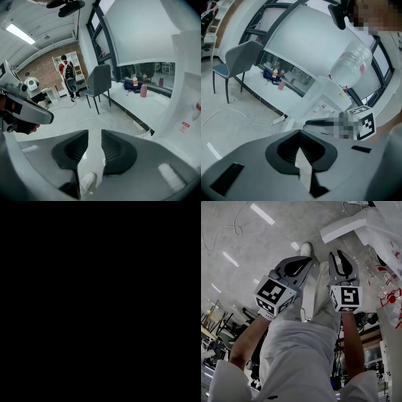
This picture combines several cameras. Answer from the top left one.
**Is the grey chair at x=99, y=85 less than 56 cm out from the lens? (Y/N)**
N

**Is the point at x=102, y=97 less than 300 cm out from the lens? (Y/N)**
Y

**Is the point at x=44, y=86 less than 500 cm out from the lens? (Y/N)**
Y

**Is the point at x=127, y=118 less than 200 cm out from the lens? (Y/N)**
Y

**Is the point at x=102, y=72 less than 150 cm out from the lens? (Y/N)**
Y

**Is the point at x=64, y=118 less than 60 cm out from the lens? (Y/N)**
N

